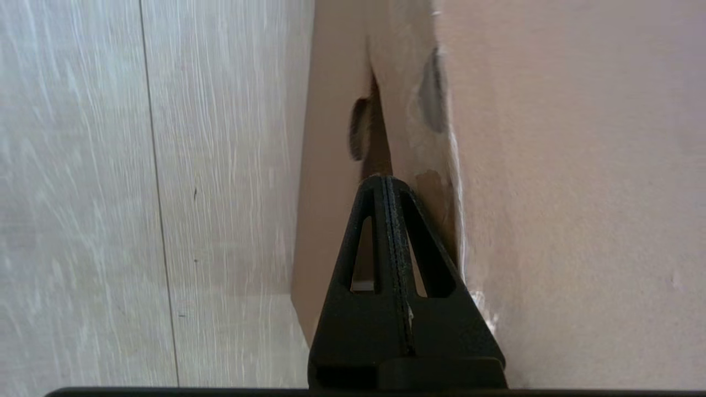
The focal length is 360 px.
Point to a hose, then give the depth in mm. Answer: No hose in this image.
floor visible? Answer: Yep.
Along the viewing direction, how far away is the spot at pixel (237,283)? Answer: 318 mm.
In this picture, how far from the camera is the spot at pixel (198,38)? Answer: 264 mm.
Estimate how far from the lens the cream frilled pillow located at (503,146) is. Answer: Not in frame.
